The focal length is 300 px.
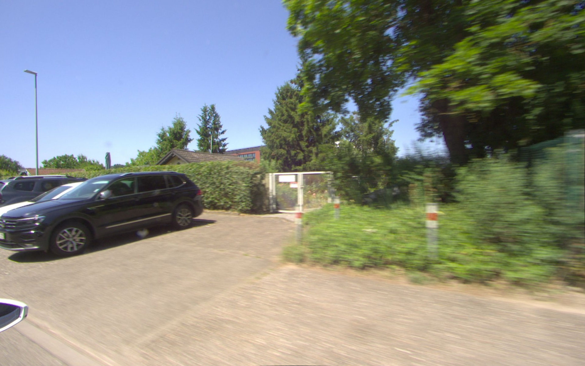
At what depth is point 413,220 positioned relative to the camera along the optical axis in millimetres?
4858

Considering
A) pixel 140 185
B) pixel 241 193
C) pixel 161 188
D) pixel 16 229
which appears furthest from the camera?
pixel 241 193

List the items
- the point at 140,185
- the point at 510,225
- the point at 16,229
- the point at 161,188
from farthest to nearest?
the point at 161,188 → the point at 140,185 → the point at 16,229 → the point at 510,225

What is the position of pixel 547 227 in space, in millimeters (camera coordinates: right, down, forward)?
(3878, 566, 4548)

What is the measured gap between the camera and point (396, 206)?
7.58 m

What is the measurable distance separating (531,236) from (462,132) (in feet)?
14.8

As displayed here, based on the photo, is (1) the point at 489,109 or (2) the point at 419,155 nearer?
(1) the point at 489,109

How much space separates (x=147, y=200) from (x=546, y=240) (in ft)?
25.8

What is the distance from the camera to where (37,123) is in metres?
19.5

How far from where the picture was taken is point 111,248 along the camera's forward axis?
645 centimetres

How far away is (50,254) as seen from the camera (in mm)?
6184

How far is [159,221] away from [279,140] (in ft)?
59.6

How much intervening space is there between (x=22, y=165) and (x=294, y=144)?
33.1 metres

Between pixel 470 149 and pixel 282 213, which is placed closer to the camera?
pixel 470 149

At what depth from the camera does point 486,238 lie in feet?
13.8

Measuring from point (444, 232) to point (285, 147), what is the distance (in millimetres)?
22569

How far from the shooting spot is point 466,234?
439 centimetres

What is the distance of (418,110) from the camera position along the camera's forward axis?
556 centimetres

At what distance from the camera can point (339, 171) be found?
9690 mm

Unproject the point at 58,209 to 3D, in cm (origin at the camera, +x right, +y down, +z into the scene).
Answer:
(-483, 41, 617)

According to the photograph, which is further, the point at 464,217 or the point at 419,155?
the point at 419,155

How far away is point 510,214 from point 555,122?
382 centimetres

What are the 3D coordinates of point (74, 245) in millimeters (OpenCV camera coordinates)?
(-5056, 1274, 6914)
